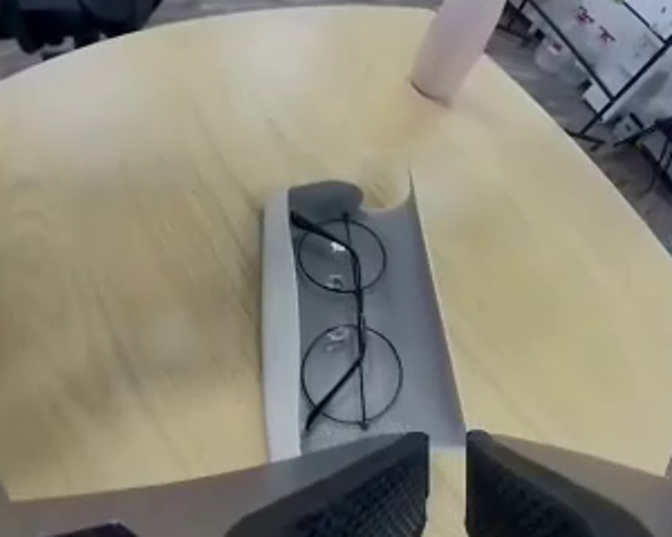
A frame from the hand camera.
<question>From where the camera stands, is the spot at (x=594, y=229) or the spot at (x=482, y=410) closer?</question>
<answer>the spot at (x=482, y=410)</answer>
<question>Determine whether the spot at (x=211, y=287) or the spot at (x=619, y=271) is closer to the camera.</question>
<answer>the spot at (x=211, y=287)</answer>
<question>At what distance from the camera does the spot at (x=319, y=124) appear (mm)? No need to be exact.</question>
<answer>278 mm</answer>
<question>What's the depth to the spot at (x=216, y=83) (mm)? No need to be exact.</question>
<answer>282 mm</answer>
